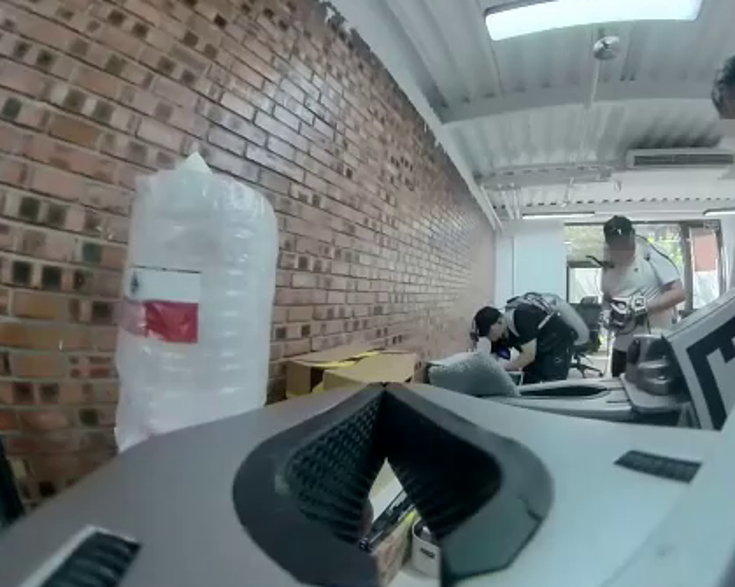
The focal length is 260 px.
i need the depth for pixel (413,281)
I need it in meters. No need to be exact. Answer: Looks like 1.60 m.
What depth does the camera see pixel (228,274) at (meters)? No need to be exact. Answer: That's 0.41 m.
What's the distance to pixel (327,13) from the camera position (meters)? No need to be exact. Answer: It's about 0.83 m away.
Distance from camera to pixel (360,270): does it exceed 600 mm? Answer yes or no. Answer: Yes.
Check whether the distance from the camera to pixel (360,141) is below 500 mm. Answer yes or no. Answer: No.
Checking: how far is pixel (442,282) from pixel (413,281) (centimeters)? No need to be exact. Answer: Roughly 48 cm.
